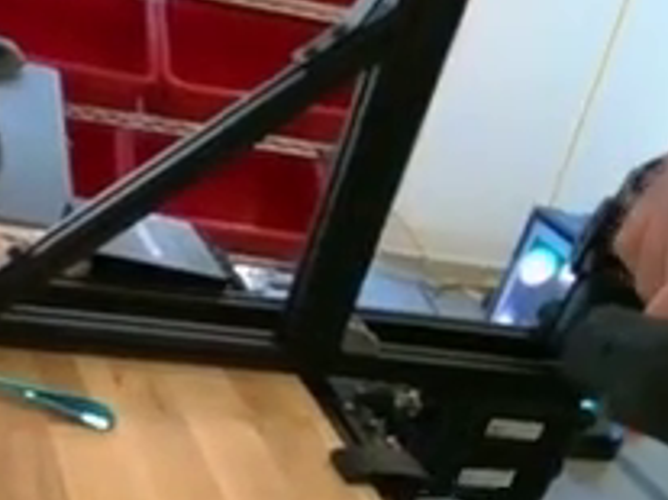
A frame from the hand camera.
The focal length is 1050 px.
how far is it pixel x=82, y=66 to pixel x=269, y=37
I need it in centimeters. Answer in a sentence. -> The distance from pixel x=82, y=66 to pixel x=269, y=37 is 43.2 centimeters.
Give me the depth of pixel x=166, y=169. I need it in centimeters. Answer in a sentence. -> In this image, the depth of pixel x=166, y=169 is roughly 61.0 centimeters.
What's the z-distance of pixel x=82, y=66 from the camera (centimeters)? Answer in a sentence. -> Seen from the camera, pixel x=82, y=66 lies at a depth of 239.7 centimeters.
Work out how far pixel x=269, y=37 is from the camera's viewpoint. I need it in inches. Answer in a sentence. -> The distance between the lens and pixel x=269, y=37 is 97.7 inches.
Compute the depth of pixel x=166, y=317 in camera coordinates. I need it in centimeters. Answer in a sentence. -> The estimated depth of pixel x=166, y=317 from the camera is 68.0 centimeters.
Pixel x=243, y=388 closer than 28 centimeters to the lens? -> No
